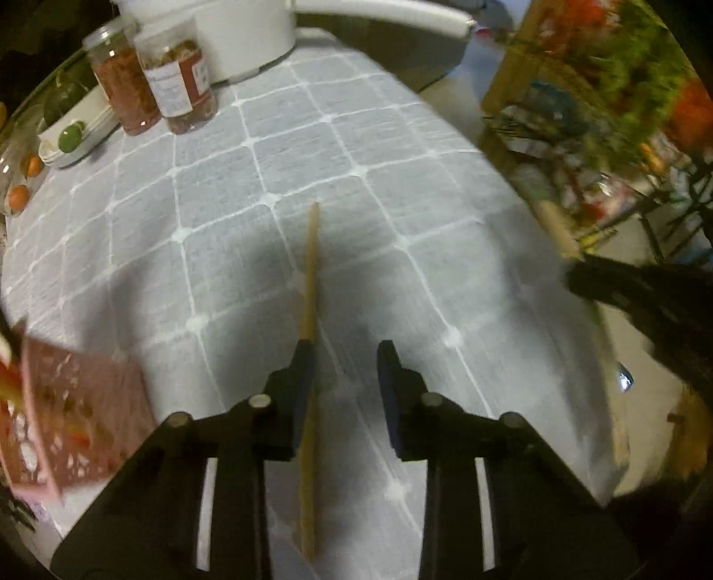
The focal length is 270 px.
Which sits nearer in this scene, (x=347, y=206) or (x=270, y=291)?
(x=270, y=291)

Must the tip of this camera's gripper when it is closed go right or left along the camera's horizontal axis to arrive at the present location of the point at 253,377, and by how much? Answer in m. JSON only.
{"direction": "left", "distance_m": 0.052}

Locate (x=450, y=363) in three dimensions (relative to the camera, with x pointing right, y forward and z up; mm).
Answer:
(64, 153, -50)

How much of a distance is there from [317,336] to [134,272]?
14.6 cm

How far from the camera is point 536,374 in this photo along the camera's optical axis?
14.9 cm

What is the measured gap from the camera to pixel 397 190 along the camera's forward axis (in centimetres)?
19.6

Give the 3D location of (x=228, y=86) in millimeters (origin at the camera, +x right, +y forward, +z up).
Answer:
(-134, 237, 224)

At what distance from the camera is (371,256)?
0.175m

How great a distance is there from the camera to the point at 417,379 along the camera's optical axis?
90 millimetres

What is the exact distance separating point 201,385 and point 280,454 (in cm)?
10.3

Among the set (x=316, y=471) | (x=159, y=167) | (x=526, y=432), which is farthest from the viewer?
(x=159, y=167)

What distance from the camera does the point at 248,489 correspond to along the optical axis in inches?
1.81

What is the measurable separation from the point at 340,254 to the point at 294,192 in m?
0.060

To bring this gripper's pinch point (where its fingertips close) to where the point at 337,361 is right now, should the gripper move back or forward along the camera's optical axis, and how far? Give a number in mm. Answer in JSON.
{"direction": "forward", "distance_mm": 21}

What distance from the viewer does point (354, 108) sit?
22.8cm

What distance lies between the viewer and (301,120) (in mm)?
218

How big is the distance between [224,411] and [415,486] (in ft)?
0.398

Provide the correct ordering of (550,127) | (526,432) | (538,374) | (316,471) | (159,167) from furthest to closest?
(550,127), (159,167), (538,374), (316,471), (526,432)

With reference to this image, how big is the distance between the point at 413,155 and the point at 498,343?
16.3 cm

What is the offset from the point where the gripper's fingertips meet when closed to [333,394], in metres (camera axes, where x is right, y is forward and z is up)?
(-0.006, 0.014, -0.029)

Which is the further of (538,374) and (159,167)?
(159,167)

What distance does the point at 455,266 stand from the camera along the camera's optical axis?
0.578 feet

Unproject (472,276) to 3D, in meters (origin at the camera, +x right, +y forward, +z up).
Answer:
(0.087, 0.174, 0.003)

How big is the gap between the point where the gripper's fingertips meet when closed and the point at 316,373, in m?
0.029

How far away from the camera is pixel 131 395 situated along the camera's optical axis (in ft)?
0.382

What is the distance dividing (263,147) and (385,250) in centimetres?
13.5

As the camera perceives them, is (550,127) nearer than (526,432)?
No
